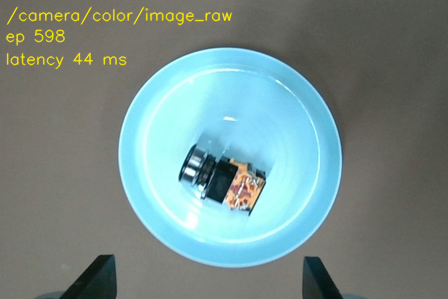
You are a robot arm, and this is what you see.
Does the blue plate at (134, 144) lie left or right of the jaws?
left
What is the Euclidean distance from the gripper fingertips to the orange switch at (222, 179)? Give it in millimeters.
96
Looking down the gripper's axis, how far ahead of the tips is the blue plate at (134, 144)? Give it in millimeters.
118
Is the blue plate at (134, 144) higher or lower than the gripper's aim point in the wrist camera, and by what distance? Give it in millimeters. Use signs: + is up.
60
